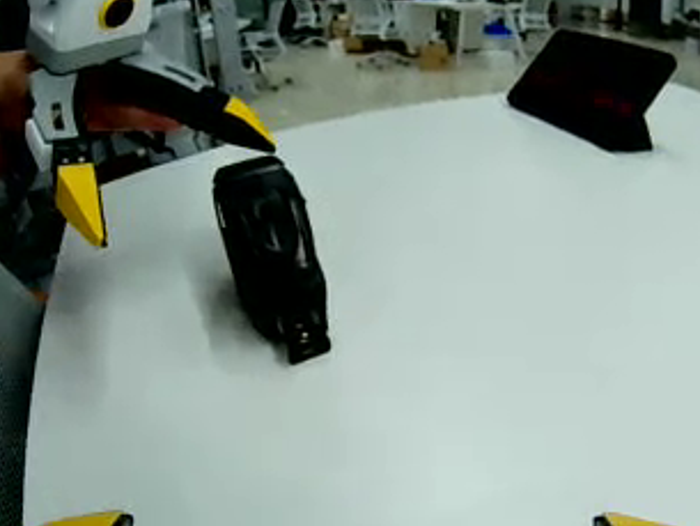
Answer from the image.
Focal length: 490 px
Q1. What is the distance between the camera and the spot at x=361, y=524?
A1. 16.9 cm.

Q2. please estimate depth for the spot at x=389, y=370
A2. 24.0 cm.

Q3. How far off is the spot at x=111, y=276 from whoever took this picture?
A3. 35.7 cm.

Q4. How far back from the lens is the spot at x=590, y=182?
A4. 40.0 cm.

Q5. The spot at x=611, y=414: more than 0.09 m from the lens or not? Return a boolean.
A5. True

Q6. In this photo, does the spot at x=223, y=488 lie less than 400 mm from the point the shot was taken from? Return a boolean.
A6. True

